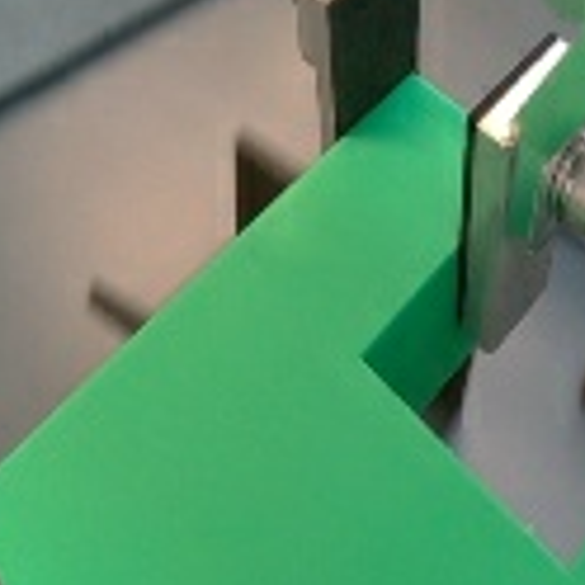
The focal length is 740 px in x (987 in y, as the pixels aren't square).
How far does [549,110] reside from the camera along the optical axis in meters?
0.112

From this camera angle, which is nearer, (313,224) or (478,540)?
(478,540)

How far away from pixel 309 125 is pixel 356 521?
0.325 meters

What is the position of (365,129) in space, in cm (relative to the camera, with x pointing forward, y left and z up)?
(15.2, -1.5, 2.5)

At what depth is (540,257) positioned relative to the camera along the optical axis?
0.132 meters

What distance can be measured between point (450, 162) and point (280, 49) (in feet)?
1.104

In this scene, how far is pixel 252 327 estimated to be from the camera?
131 millimetres

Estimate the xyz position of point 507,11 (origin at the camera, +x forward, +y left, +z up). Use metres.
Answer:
(0.514, -0.151, 0.147)

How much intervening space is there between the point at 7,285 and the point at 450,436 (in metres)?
0.197

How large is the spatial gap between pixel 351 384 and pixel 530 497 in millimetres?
186

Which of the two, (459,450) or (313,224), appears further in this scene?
(459,450)

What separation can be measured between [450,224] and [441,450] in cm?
3.7

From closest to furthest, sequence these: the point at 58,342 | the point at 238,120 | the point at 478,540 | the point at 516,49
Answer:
the point at 478,540 < the point at 58,342 < the point at 238,120 < the point at 516,49

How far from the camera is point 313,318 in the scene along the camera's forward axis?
0.129 metres

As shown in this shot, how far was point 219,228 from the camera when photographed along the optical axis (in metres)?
0.366

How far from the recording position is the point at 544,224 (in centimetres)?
12.1

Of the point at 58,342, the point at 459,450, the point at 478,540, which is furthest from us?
the point at 58,342

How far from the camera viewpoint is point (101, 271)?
1.131 feet

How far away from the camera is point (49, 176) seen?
1.255 ft

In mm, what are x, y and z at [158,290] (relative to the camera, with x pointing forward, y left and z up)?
(339, 59, 0)

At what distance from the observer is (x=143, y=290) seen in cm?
33.9

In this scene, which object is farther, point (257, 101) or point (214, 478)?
point (257, 101)

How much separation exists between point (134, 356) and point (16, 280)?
0.746 feet
